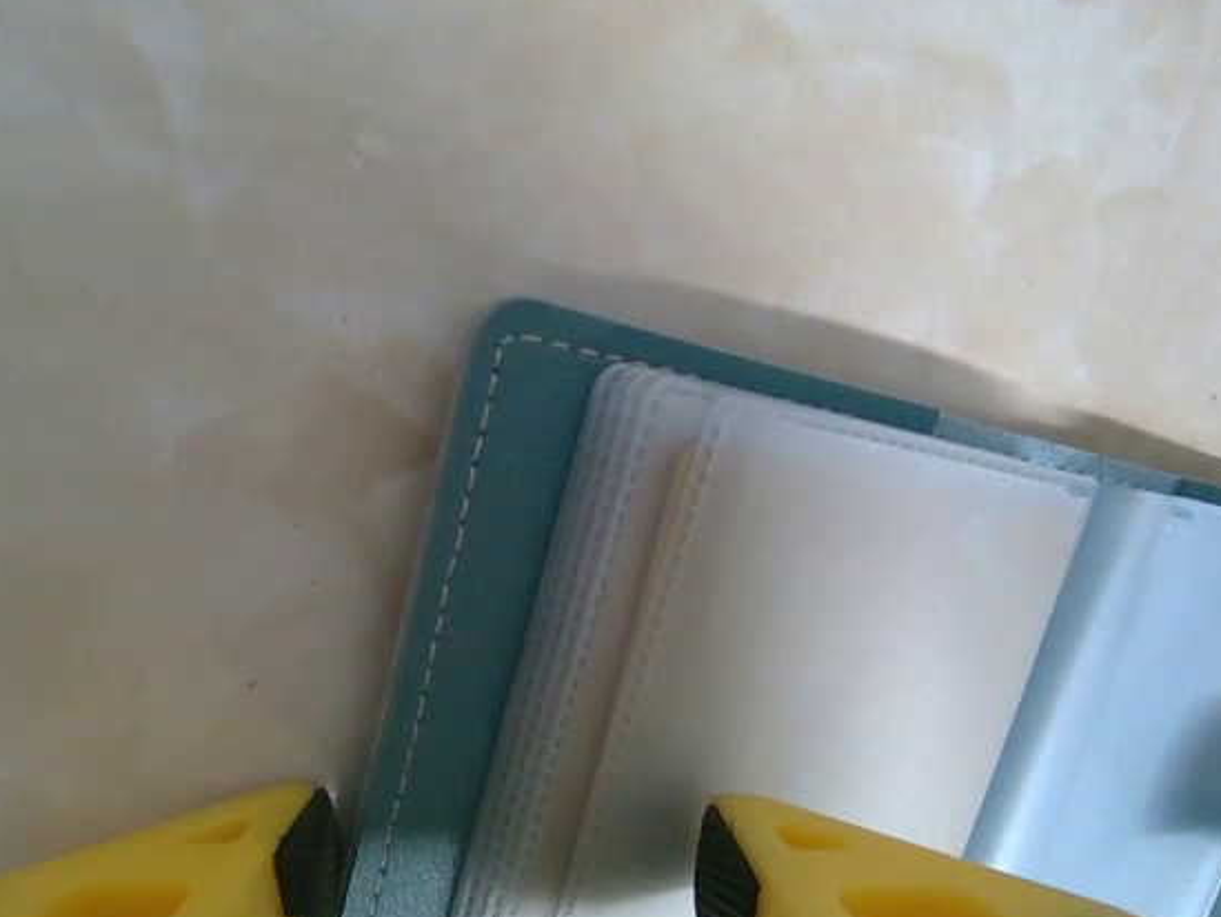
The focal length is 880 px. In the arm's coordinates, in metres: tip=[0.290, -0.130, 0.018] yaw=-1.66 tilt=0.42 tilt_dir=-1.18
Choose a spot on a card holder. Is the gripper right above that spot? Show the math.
Card holder: at (480, 640)
Spot straight below the gripper: (516, 832)
Offset right in the image ~ -0.003 m
Offset up in the image ~ 0.022 m
Image right, in the arm's axes = (cos(yaw), sin(yaw)) = (cos(-1.66), sin(-1.66)) = (-0.089, -0.996)
Image up, in the arm's axes = (-sin(yaw), cos(yaw)) = (0.996, -0.089)
Move = offset right * image right + offset up * image up = -0.003 * (-0.089, -0.996) + 0.022 * (0.996, -0.089) = (0.022, 0.001) m
Goal = tip + move = (0.290, -0.130) + (0.022, 0.001) = (0.312, -0.129) m
Distance to move = sqrt(0.022**2 + 0.001**2) = 0.022 m
Lined up (within 0.02 m)? 0.022 >= 0.02, so no
